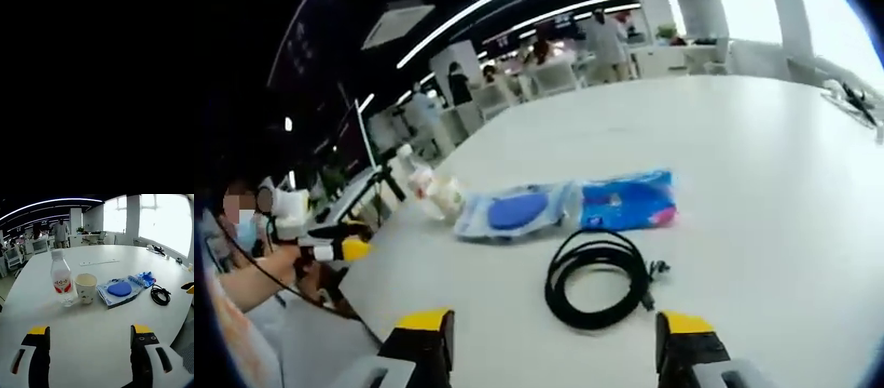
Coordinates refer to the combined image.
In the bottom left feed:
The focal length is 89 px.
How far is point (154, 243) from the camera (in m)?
1.867
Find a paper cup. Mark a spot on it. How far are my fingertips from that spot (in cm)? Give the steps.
Where the fingertips would meet: at (88, 322), depth ≈ 12.4 cm
Paper cup: at (85, 287), depth ≈ 24.5 cm
Ahead = object depth − fingertip depth = 24.5 − 12.4 = 12.1 cm
Right of the fingertips ≈ -1.2 cm
Down from the fingertips ≈ -5.0 cm
Straight-line distance = √(ahead² + right² + down²) = √(12.1² + (-1.2)² + (-5.0)²) = 13.1 cm
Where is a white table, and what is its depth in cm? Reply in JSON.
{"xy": [91, 326], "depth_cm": 22.6}
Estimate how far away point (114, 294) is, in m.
0.316
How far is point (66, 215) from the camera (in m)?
4.448
